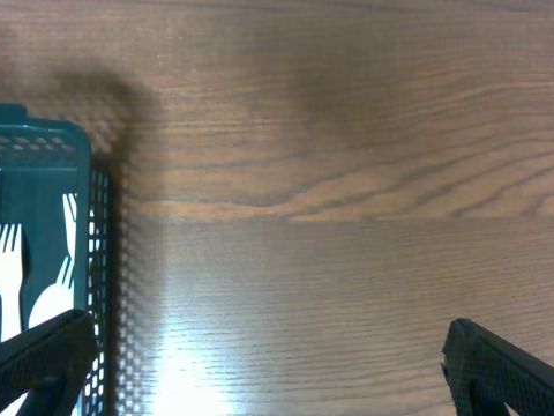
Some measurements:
Operator: Taking depth into account, what's the distance between the spot at pixel (264, 298) and the spot at pixel (272, 290)? Measure in cm.
Robot: ~1.0 centimetres
Operator: Estimate depth: the spot at pixel (272, 290). Measure in cm.
Robot: ~31.8 centimetres
Operator: The spot at pixel (217, 275) is how far from the spot at pixel (128, 64)? Measure in cm.
Robot: ~19.9 centimetres
